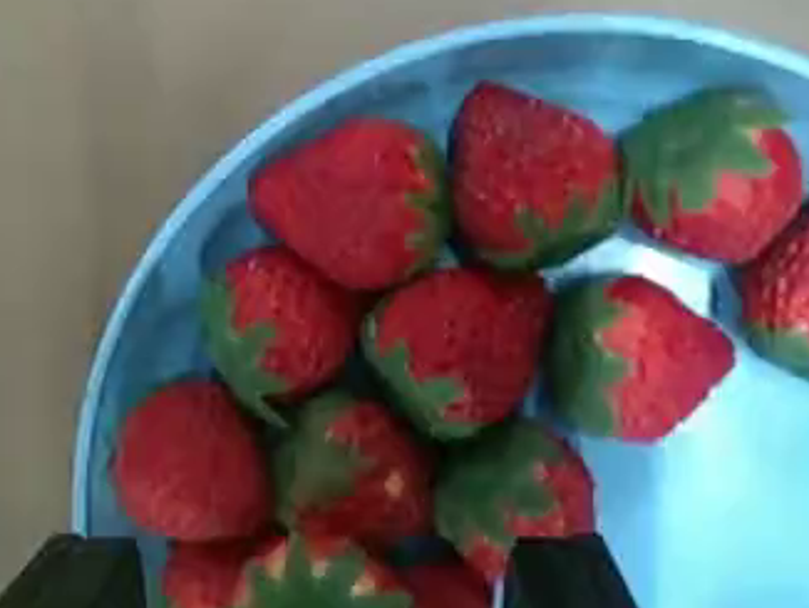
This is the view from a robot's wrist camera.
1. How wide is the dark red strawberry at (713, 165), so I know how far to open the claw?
2.9 centimeters
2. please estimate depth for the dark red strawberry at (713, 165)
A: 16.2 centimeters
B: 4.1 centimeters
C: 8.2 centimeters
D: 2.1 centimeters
A: 16.2 centimeters
